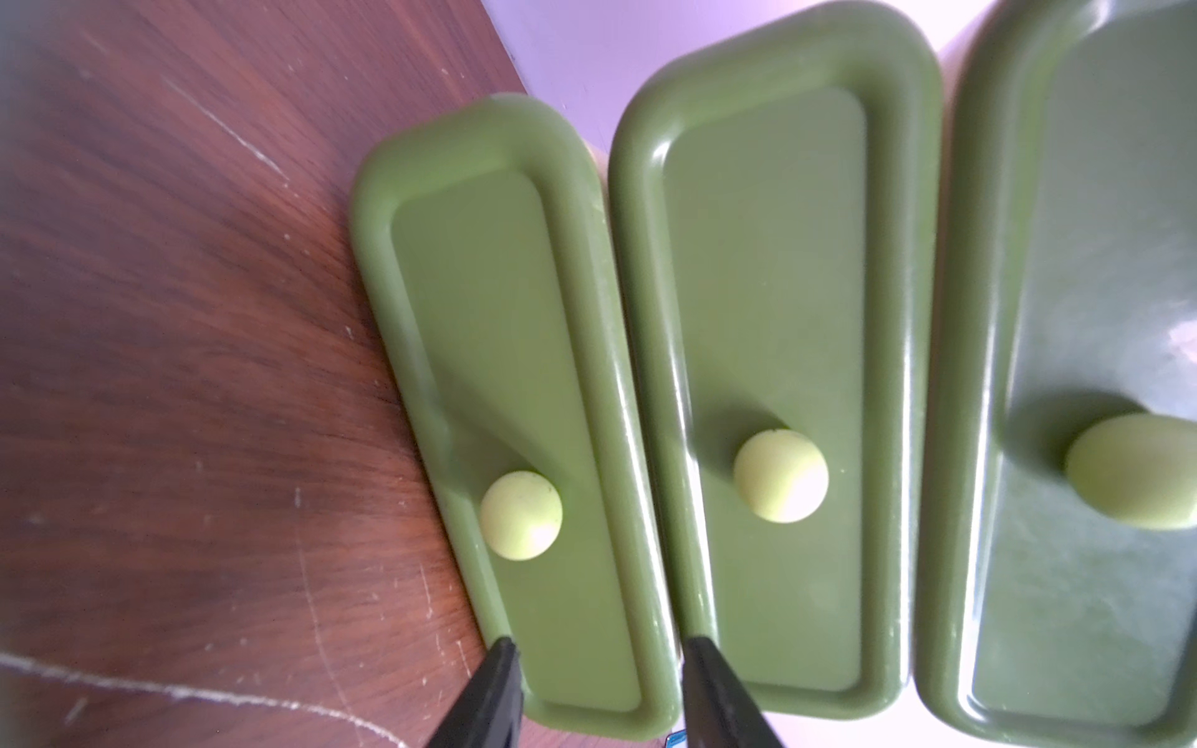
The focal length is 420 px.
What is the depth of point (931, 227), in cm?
9.7
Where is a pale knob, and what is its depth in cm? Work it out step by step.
Location: (779, 471)
Opposite edges: (747, 503), (816, 446)
Apparent size = √((816 − 747)² + (503 − 446)²) = 89 px
Actual size ≈ 2.3 cm
Distance from the camera = focal length × actual size / apparent size = 420 × 2.3 / 89 = 10.9 cm
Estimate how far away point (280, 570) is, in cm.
9.9
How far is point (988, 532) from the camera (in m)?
0.119
